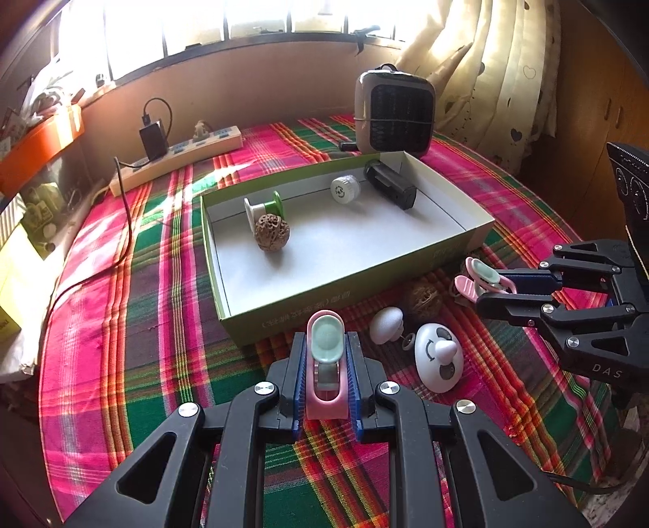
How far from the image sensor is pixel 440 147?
39.3 cm

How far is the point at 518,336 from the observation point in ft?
0.505

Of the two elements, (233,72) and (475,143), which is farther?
(475,143)

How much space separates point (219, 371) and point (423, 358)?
0.126 metres

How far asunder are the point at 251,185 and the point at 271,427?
215 mm

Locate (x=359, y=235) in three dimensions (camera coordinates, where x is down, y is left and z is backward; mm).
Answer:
(-36, -32, -220)

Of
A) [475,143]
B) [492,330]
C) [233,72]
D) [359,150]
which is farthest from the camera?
[475,143]

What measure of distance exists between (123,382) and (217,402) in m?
0.084

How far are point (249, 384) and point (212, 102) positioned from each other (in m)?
0.556

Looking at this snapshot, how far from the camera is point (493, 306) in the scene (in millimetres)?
127

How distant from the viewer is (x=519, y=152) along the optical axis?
0.625m

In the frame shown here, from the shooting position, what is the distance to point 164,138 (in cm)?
31.8

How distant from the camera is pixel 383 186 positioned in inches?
9.78

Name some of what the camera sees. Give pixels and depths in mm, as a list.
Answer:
- power strip (183, 159): 332 mm
- green box (308, 301): 146 mm
- black block (390, 185): 241 mm
- white cap (345, 189): 233 mm
- small heater (394, 114): 273 mm
- green-and-white spool (264, 207): 206 mm

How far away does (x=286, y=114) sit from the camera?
0.492 m

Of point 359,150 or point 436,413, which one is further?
point 359,150

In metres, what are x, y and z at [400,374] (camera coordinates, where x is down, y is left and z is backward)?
(0.062, -0.048, -0.143)

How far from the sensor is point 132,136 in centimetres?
36.9
